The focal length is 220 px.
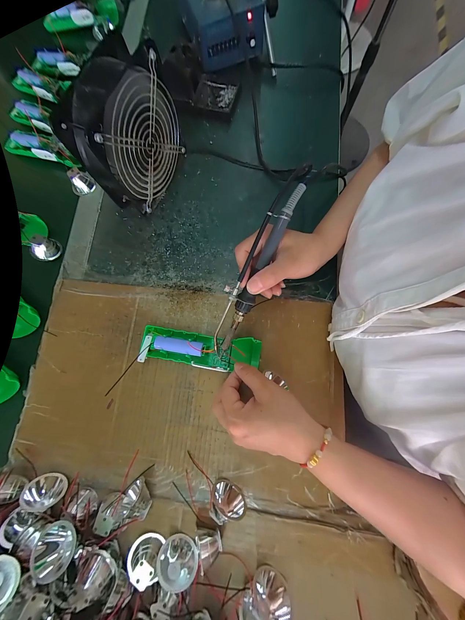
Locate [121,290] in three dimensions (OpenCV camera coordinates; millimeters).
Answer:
(-164, -29, 329)

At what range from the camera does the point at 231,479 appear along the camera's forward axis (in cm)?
27.5

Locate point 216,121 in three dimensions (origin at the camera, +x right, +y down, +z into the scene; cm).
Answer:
(-2.6, -30.9, 36.4)

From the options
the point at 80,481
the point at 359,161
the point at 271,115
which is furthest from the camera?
the point at 359,161

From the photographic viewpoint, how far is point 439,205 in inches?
6.57

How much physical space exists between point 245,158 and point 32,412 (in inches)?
19.16

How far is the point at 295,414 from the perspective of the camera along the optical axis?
0.695 ft

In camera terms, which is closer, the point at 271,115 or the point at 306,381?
the point at 306,381

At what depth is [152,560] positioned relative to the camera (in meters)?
0.24

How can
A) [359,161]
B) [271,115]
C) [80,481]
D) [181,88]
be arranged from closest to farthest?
[80,481] < [181,88] < [271,115] < [359,161]

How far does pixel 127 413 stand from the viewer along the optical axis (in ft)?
0.98

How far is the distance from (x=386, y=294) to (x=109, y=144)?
1.022 feet

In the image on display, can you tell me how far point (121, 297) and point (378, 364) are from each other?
0.33 m

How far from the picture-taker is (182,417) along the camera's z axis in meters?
0.30

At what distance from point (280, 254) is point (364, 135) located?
138.0 cm

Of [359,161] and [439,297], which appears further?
[359,161]

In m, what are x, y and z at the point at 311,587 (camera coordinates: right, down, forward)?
(0.084, 0.293, 0.235)

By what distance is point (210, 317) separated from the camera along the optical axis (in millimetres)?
321

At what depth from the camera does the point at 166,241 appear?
0.35m

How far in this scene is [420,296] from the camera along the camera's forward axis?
0.17m

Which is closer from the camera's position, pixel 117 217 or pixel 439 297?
pixel 439 297

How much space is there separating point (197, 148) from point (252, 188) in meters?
0.11

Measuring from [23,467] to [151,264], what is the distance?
12.25 inches
